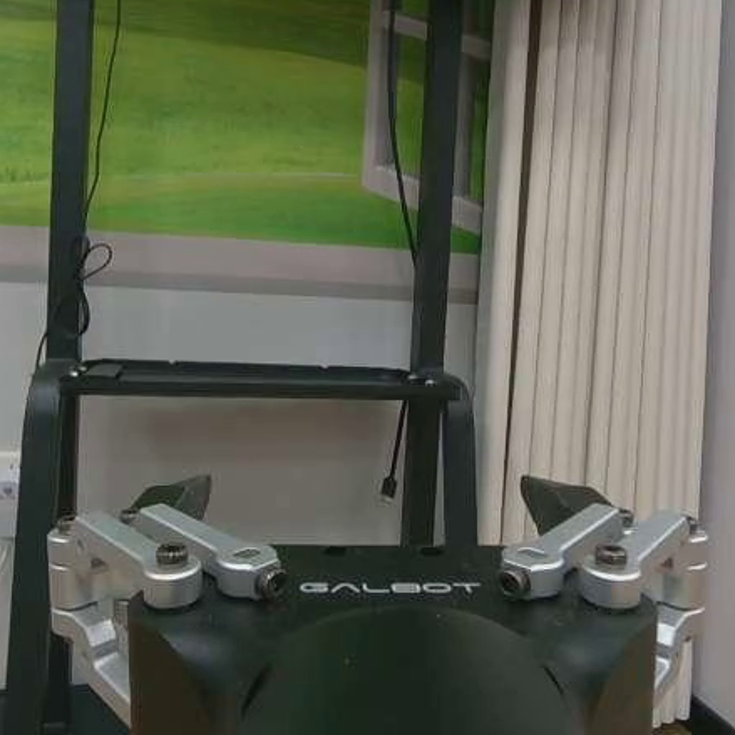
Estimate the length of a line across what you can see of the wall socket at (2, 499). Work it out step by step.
Physical size ≈ 12.7 cm
Endpoints: (2, 451), (2, 538)
Size in the image = 538 − 451 = 87 px
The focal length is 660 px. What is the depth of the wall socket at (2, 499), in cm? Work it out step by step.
Depth = focal length × physical size ÷ size in the image = 660 × 12.7 ÷ 87 = 96.3 cm
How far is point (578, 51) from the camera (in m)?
0.967
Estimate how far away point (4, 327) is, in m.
0.966
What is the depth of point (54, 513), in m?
0.723
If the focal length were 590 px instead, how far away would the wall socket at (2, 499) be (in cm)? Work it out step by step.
Depth = focal length × physical size ÷ size in the image = 590 × 12.7 ÷ 87 = 86.1 cm
